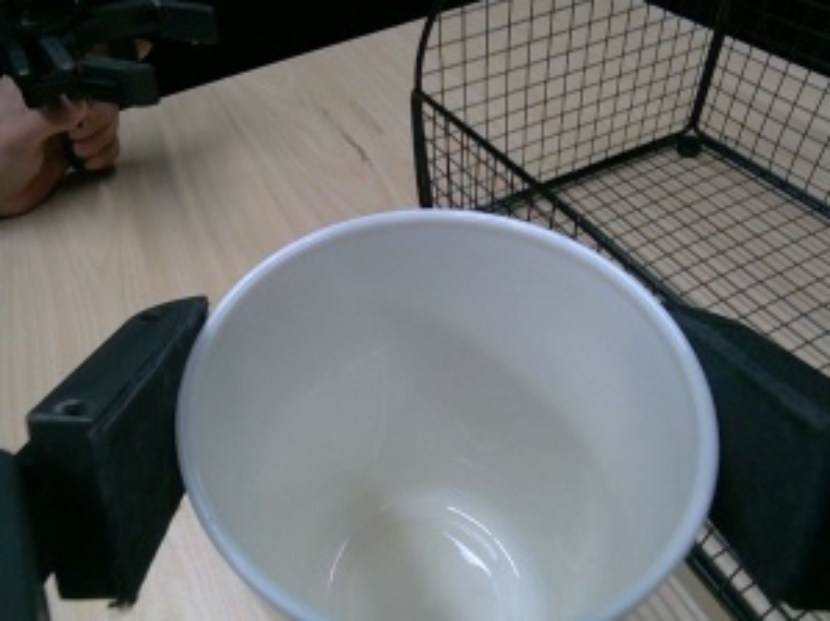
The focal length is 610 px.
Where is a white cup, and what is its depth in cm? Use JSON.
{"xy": [448, 414], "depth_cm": 10.9}
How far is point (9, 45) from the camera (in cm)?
34.6
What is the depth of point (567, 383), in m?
0.093
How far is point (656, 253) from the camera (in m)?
0.337
